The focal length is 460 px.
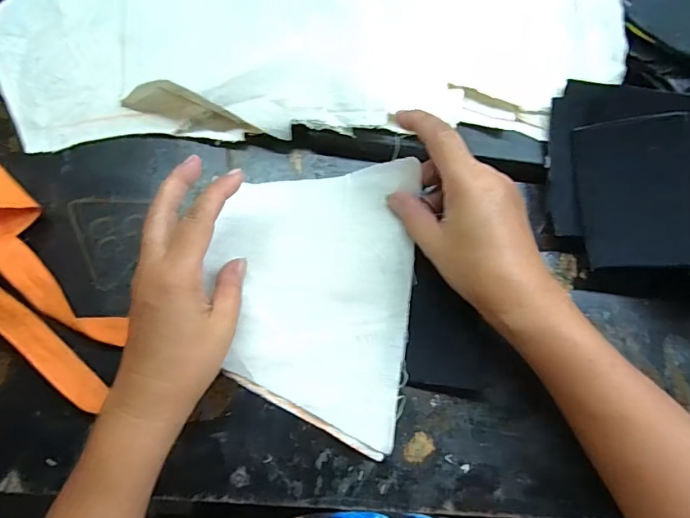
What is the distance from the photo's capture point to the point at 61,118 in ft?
1.237

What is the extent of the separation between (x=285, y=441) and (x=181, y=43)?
0.326 metres

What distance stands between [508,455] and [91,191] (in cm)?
38.0

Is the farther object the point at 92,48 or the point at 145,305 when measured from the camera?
the point at 92,48

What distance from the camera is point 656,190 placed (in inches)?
13.21

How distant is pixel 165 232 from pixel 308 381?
0.145 meters

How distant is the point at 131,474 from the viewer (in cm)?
27.0

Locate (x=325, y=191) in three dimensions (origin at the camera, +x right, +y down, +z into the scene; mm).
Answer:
(-15, -53, 364)

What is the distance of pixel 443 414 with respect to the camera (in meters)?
0.339

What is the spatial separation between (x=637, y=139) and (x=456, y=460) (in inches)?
10.46

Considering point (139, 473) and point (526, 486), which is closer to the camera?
point (139, 473)

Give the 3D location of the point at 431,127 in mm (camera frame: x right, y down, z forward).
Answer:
(57, -86, 305)

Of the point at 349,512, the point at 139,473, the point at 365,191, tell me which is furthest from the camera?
the point at 365,191

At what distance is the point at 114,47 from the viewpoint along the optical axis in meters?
0.387

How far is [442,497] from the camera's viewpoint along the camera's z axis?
32.5 centimetres

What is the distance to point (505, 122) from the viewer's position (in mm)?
361

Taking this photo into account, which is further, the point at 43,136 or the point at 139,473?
the point at 43,136

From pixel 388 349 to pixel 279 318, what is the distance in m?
0.083

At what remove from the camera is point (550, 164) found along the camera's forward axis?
35.7 cm

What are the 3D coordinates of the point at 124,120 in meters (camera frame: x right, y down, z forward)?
(-0.179, -0.113, 0.377)

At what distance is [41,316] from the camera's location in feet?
1.081

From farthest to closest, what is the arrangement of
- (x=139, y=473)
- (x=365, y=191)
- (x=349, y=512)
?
1. (x=365, y=191)
2. (x=349, y=512)
3. (x=139, y=473)

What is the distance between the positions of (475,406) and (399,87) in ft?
0.803
